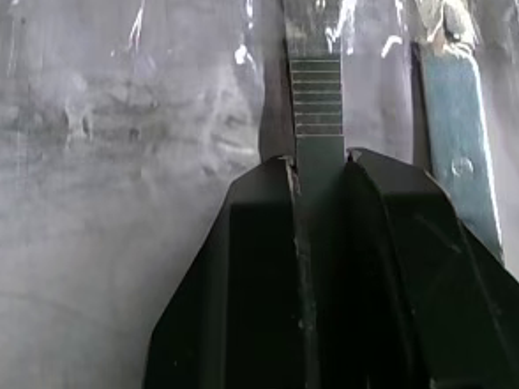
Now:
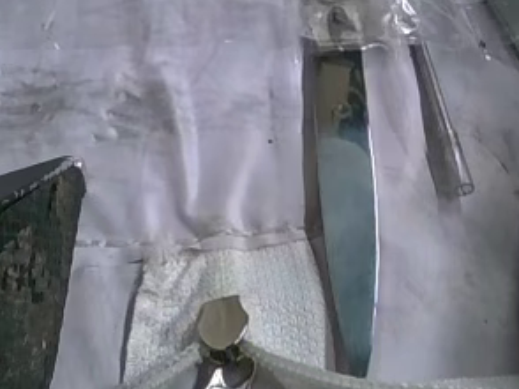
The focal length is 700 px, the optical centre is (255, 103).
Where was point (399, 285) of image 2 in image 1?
out of view
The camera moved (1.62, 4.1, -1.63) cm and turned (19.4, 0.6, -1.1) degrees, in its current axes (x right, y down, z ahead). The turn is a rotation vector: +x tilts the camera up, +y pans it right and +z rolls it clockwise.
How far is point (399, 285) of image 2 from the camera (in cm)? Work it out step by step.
In image 1: out of view, so can't triangulate
Depth by eye ≈ 9.9 cm
